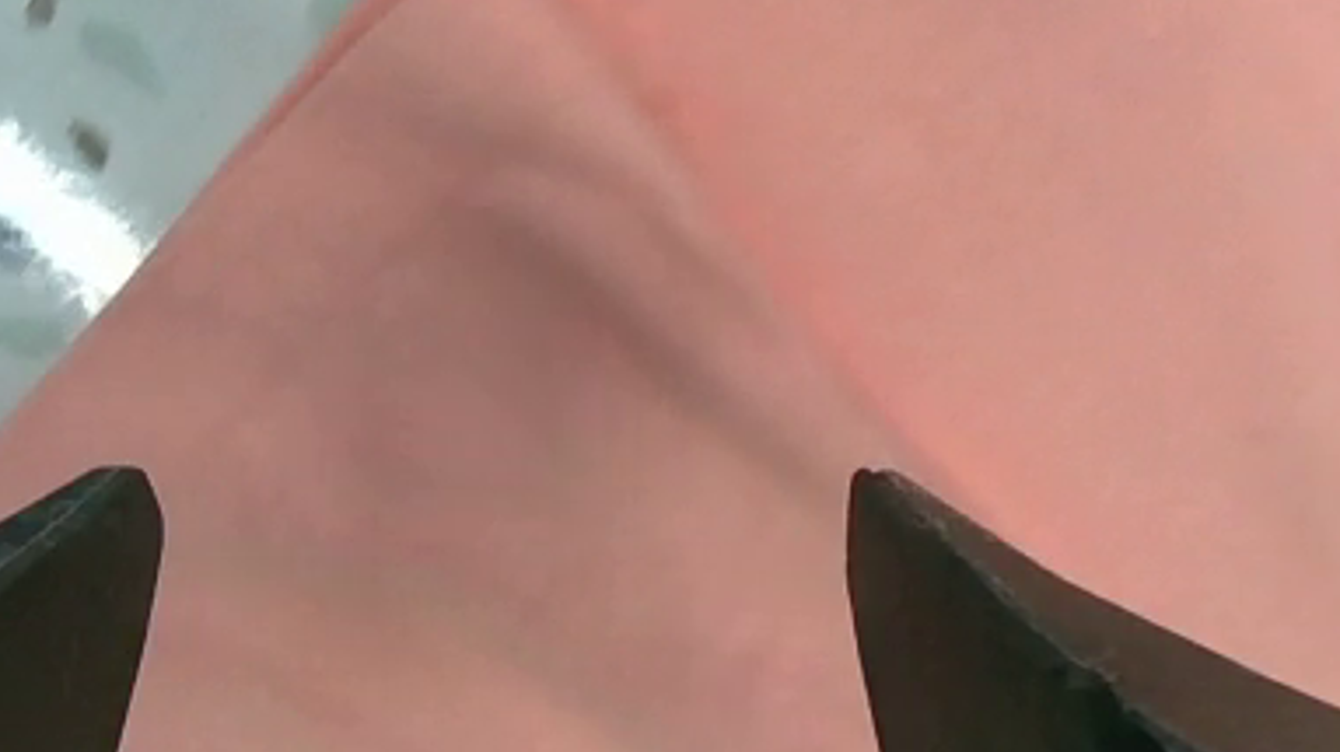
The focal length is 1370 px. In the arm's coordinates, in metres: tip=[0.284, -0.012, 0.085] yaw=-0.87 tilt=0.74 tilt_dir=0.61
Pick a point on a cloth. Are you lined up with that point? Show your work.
Cloth: at (1033, 26)
Going straight down, the gripper lands at: (480, 387)
Error right in the image ≈ 0.085 m
Error up in the image ≈ 0.056 m
Image right, in the arm's axes = (cos(yaw), sin(yaw)) = (cos(-0.87), sin(-0.87)) = (0.645, -0.764)
Image up, in the arm's axes = (-sin(yaw), cos(yaw)) = (0.764, 0.645)
Move = error right · image right + error up · image up = 0.085 · (0.645, -0.764) + 0.056 · (0.764, 0.645) = (0.098, -0.029) m
Target = tip + move = (0.284, -0.012) + (0.098, -0.029) = (0.382, -0.041) m
Length of the move = √(0.098² + (-0.029)²) = 0.102 m
Lined up (within 0.02 m)? 0.102 ≥ 0.02, so no
